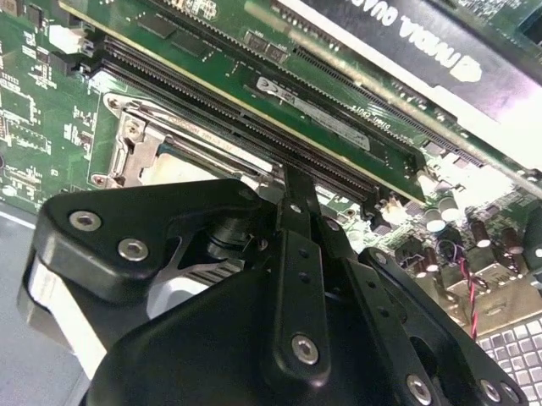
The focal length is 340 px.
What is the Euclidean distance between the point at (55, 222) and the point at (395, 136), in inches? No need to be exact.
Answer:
5
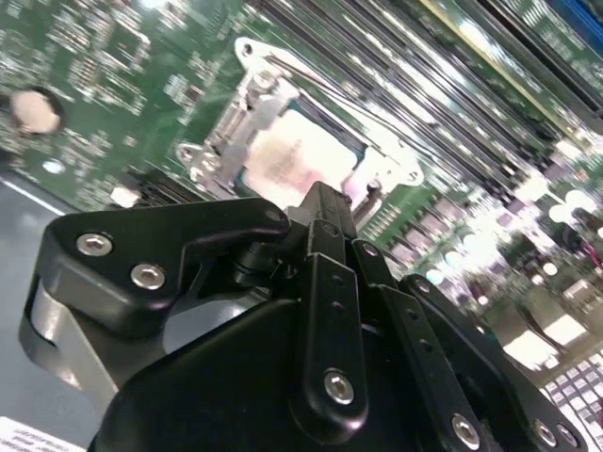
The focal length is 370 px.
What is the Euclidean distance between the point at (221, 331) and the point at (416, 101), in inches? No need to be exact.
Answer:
5
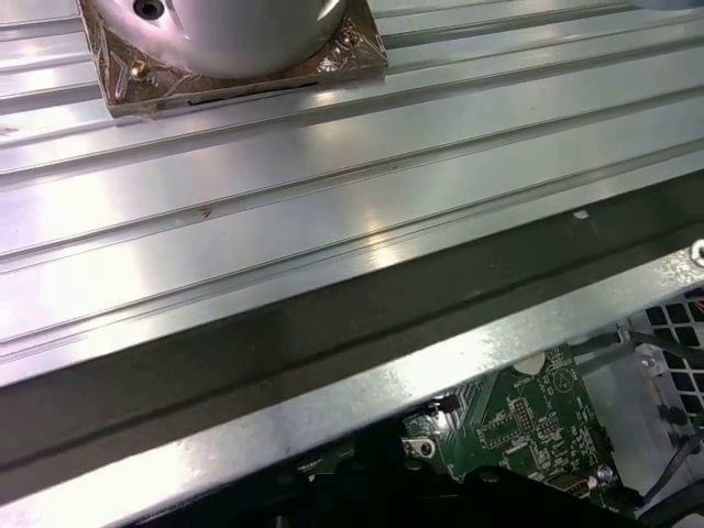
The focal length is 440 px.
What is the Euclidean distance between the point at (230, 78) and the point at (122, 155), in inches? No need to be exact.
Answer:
3
